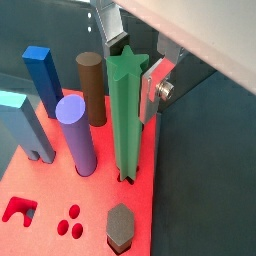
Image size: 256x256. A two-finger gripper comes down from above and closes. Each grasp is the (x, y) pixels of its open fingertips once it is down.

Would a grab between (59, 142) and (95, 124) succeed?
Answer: Yes

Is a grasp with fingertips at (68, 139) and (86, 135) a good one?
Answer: No

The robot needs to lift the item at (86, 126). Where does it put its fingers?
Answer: [[54, 140], [97, 120]]

